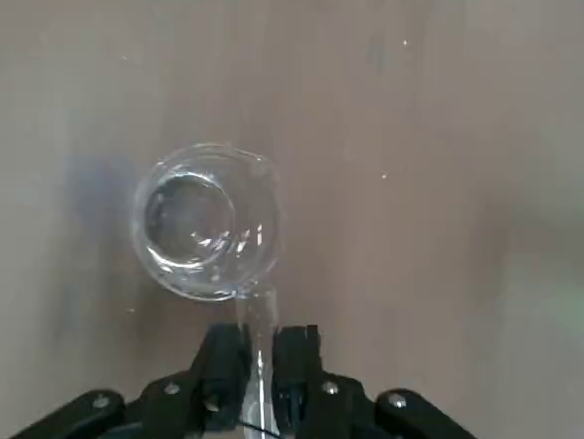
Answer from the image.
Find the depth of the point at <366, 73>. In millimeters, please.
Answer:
340
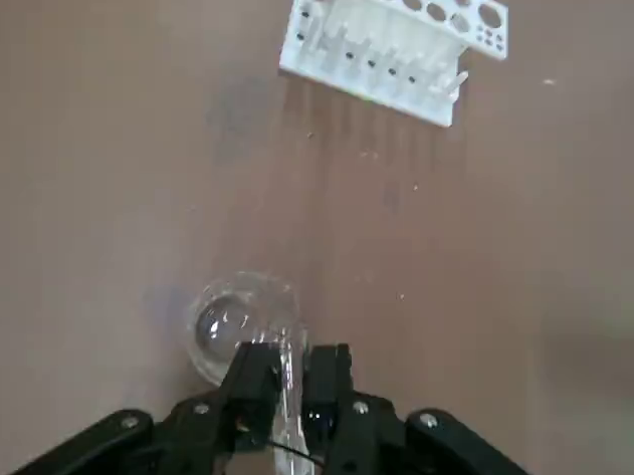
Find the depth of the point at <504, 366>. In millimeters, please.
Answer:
427
